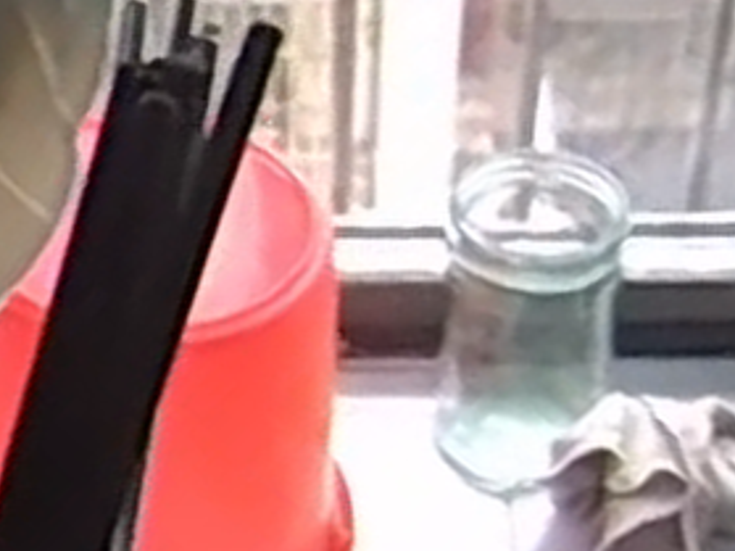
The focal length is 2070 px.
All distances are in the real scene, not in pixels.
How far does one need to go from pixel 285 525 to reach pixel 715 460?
22.9cm

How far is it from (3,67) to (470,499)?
0.58 meters

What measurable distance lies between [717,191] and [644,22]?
133 millimetres

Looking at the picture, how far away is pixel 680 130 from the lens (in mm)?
1058

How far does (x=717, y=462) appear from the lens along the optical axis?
1026 millimetres

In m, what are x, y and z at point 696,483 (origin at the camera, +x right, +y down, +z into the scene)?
(0.159, 0.101, 1.000)

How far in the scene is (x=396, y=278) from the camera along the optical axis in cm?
107.3

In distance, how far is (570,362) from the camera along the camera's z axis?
107.1 centimetres

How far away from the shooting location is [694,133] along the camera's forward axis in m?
1.06

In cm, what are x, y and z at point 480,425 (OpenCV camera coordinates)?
(5.8, 7.6, 105.1)

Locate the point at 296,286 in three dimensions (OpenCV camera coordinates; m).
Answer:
(-0.031, 0.005, 0.905)

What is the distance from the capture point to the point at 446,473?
1.05 m

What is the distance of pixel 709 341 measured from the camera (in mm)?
1119

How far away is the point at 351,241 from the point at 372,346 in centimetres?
7.7

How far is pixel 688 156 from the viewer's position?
1074 millimetres

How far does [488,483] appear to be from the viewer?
1.04 metres

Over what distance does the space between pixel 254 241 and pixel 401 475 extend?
0.21 m
